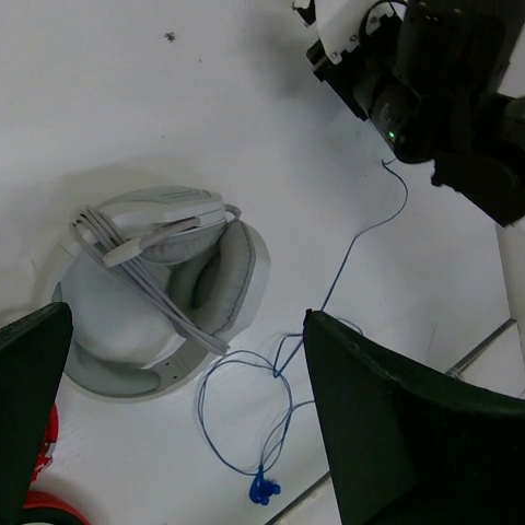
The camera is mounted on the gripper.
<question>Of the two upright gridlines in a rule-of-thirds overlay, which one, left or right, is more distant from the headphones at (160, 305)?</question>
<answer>right</answer>
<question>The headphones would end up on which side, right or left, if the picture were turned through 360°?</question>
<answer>left</answer>
